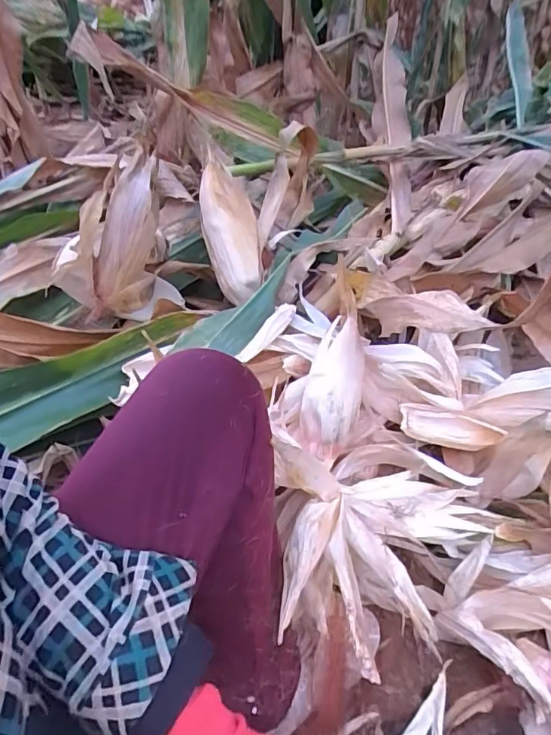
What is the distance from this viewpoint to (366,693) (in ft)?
2.024

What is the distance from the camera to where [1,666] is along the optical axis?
255 mm

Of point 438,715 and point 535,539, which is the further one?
point 535,539

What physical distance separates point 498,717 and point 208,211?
0.791 meters

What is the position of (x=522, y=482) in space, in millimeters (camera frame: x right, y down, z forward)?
(400, 186, 827)

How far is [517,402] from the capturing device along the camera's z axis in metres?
0.744

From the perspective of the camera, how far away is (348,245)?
91.1 cm

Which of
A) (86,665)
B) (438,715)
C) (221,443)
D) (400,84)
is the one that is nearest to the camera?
(86,665)

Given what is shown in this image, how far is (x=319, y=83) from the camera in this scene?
144.2 cm

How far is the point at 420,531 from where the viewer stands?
63.2 cm

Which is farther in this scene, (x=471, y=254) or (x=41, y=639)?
(x=471, y=254)

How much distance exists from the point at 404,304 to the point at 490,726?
0.500 meters

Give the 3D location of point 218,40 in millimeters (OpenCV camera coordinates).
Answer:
(-149, -857, 1340)

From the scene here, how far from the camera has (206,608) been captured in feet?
1.554

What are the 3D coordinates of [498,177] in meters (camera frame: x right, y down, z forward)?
(0.336, -0.286, 0.770)

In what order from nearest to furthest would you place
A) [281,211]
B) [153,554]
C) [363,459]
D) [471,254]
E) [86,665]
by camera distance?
[86,665]
[153,554]
[363,459]
[471,254]
[281,211]

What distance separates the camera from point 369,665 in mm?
583

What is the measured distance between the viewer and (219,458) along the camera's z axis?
43.5 centimetres

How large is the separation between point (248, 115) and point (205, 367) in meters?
0.912

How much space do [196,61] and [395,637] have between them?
1415 millimetres

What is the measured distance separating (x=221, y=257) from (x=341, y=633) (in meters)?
0.567

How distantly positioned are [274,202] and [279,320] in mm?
220

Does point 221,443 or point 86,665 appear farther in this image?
point 221,443
